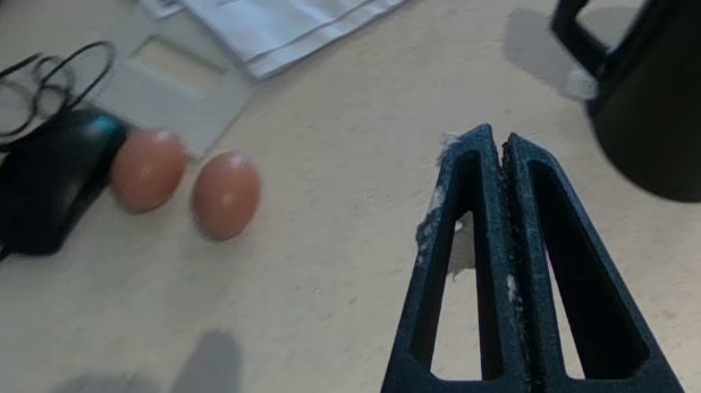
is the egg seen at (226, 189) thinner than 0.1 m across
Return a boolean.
true
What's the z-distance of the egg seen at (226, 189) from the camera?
0.480 m
